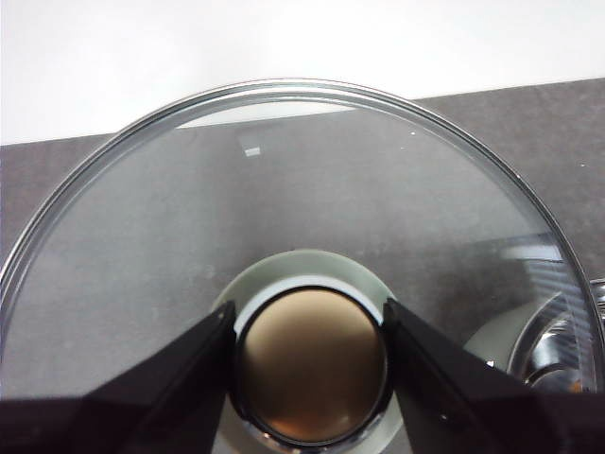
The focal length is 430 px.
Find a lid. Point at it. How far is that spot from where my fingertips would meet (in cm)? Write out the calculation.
Where the fingertips would meet: at (309, 314), depth ≈ 13.3 cm
Lid: at (240, 174), depth ≈ 54.3 cm
Ahead = object depth − fingertip depth = 54.3 − 13.3 = 41.0 cm
Right of the fingertips ≈ -8.7 cm
Down from the fingertips ≈ -9.4 cm
Distance = √(ahead² + right² + down²) = √(41.0² + (-8.7)² + (-9.4)²) = 43.0 cm
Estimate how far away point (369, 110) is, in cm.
18.0
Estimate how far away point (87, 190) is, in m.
0.16
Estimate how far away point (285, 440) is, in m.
0.10
